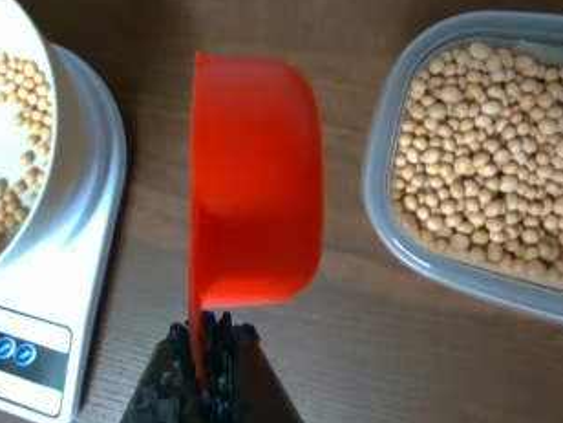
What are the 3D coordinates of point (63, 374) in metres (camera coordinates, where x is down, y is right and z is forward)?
(0.094, -0.126, 0.333)

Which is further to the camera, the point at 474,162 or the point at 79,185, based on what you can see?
the point at 79,185

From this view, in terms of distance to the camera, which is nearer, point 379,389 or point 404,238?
point 404,238

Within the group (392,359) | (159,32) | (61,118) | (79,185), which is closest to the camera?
(61,118)

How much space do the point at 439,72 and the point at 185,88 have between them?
14.9 centimetres

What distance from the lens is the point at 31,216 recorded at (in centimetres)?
24.9

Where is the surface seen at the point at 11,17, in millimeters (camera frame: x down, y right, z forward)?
(-99, -138, 282)

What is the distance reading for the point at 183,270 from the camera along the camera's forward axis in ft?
1.134

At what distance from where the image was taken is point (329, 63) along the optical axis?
0.340m

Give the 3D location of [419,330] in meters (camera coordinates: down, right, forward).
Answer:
(0.061, 0.070, 0.330)

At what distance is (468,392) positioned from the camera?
326 millimetres

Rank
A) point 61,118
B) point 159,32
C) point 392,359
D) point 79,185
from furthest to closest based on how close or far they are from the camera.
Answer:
point 159,32 → point 392,359 → point 79,185 → point 61,118

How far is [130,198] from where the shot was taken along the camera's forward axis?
35.1 centimetres

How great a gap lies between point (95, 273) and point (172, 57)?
0.448 feet

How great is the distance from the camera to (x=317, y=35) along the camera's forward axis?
0.341 m

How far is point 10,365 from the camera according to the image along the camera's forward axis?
339 mm

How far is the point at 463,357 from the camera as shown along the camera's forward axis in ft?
1.073

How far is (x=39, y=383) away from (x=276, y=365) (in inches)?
5.46

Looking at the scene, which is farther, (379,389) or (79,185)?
(379,389)

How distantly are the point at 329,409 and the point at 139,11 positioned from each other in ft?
0.841

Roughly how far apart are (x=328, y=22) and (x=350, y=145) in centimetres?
7.2

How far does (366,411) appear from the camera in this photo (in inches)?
13.06

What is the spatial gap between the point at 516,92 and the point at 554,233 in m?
0.065
